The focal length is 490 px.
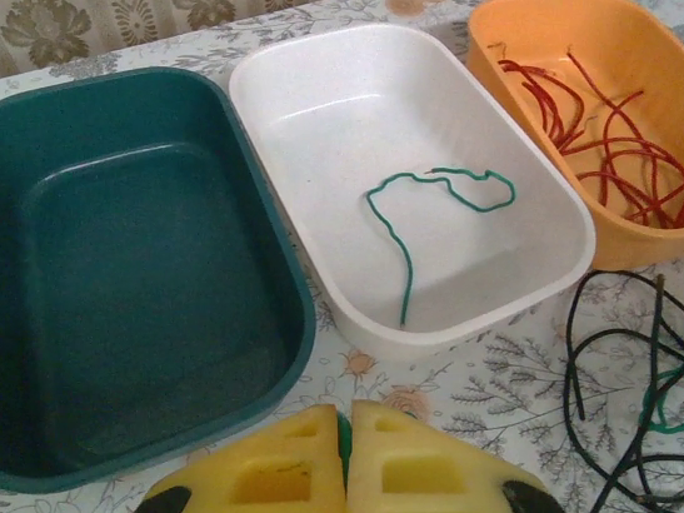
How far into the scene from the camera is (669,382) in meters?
0.297

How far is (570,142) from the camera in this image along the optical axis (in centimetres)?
39.1

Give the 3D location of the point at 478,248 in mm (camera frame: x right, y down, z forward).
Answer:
(94, -6, 339)

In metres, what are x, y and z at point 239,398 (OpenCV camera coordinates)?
(-0.058, 0.079, 0.273)

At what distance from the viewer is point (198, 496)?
0.204 ft

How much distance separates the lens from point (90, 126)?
1.087 ft

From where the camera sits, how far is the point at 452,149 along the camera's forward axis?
37.4cm

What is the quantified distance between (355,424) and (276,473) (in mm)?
15

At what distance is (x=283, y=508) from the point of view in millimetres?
60

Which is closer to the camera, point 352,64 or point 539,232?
point 539,232

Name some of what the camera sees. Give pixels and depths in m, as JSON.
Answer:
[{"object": "white bin", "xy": [308, 119], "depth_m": 0.389}, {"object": "orange bin", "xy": [647, 39], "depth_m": 0.397}, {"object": "dark green bin", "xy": [95, 85], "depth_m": 0.314}, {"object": "orange plastic tub", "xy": [670, 75], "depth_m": 0.384}, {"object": "dark green plastic tub", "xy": [109, 274], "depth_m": 0.308}, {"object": "white plastic tub", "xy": [347, 114], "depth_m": 0.397}]

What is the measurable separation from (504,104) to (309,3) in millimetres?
253

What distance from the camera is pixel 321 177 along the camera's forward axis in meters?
0.363

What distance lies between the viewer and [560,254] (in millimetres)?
288

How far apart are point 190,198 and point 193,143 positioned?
0.046 metres

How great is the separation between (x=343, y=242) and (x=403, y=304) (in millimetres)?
60

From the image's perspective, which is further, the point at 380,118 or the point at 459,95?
the point at 380,118

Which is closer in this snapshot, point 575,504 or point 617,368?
point 575,504
